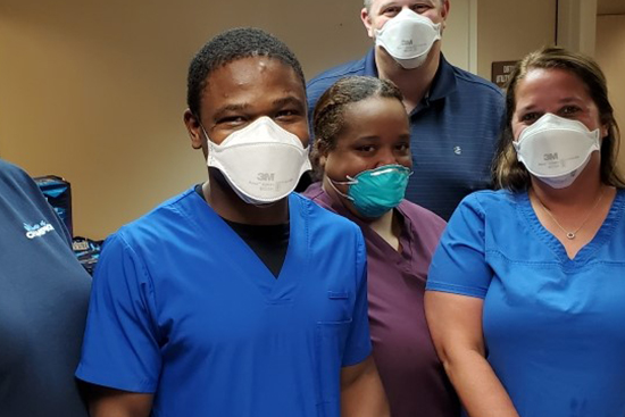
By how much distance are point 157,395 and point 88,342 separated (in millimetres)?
130

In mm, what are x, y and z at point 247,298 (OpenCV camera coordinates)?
(-97, 133, 1021)

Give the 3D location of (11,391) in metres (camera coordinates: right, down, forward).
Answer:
(-0.43, 0.26, 0.96)

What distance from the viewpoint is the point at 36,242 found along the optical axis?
1.11m

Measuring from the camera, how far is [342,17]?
3.23 m

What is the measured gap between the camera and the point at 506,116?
1.48 metres

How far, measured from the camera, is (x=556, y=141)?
1306mm

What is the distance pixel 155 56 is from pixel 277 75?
7.05 feet

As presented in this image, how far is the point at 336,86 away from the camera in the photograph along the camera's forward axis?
1.45 metres

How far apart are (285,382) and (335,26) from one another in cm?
246

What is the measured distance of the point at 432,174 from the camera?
1.73 metres

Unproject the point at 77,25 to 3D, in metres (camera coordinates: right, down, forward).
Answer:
(-1.04, -0.81, 3.03)

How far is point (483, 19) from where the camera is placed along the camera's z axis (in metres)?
3.77

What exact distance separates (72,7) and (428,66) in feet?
6.12

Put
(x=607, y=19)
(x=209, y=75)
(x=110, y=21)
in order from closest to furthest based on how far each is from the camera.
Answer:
(x=209, y=75)
(x=110, y=21)
(x=607, y=19)

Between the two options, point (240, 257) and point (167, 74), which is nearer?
point (240, 257)

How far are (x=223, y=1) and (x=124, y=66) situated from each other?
52 centimetres

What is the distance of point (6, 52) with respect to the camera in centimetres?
315

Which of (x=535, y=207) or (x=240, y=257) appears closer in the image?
(x=240, y=257)

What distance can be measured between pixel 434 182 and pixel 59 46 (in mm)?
2091

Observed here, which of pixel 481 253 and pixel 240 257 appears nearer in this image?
pixel 240 257

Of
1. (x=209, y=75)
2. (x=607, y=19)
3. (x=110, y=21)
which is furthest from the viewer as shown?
(x=607, y=19)

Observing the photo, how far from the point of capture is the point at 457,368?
4.12 feet
